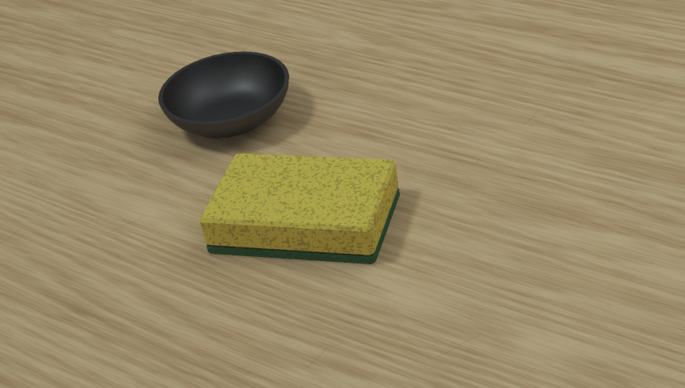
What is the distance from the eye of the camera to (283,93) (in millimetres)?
811

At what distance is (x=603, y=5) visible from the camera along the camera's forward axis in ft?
2.938

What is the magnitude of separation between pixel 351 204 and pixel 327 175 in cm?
3.4

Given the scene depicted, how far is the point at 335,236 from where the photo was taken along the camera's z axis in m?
0.692

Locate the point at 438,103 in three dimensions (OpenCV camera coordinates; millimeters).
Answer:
(65, -62, 823)

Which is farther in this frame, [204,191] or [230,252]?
[204,191]

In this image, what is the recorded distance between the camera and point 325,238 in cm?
69.5

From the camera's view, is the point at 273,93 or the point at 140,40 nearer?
the point at 273,93

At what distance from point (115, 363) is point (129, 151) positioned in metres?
0.207

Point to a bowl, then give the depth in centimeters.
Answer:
[224,94], 86.2 centimeters

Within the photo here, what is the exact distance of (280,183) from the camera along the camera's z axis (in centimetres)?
72.8

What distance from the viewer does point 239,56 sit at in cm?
86.1

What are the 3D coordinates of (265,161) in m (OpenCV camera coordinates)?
(-0.048, -0.020, 0.750)

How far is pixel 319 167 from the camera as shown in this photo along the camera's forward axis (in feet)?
2.414

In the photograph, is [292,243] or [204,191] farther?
[204,191]

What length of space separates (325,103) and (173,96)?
4.15 inches

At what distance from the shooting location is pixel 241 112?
84.1 cm

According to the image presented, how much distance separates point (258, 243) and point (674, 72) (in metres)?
0.309
